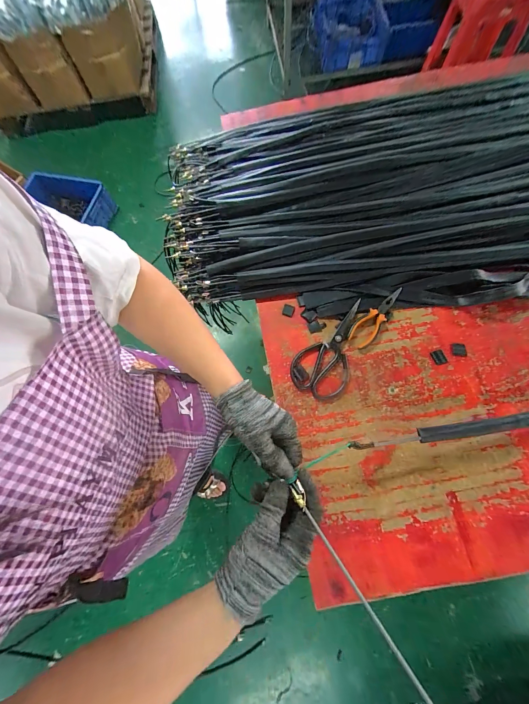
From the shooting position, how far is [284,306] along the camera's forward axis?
608 millimetres

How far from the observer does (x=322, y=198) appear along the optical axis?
25.37 inches

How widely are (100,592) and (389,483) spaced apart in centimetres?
46.9

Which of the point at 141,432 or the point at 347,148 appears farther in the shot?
the point at 347,148

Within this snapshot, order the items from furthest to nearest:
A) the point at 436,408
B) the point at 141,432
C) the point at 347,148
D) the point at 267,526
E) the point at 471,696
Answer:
the point at 471,696, the point at 347,148, the point at 436,408, the point at 141,432, the point at 267,526

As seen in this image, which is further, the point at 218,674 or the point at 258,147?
the point at 218,674

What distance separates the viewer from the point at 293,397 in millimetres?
547

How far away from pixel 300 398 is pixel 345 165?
0.582m

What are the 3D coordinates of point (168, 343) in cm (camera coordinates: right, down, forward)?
(-10.9, -0.9, 31.5)

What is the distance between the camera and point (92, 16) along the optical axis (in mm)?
1536

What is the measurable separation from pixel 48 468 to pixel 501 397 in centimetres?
69.2

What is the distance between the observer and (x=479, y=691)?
921mm

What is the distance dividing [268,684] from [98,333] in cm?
136.2

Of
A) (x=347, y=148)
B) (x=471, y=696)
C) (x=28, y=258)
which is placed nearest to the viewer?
(x=28, y=258)

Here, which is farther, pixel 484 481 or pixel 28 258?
pixel 484 481

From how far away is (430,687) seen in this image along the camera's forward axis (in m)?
0.948

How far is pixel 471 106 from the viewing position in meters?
0.795

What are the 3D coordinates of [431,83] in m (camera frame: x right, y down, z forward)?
(0.600, -0.968, 0.990)

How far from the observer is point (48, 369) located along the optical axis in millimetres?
210

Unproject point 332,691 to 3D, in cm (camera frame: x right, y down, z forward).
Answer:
(23.0, 114.8, 92.9)

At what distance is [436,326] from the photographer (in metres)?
0.580

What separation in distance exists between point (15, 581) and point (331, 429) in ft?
1.472

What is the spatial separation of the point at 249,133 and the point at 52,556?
96.4 centimetres
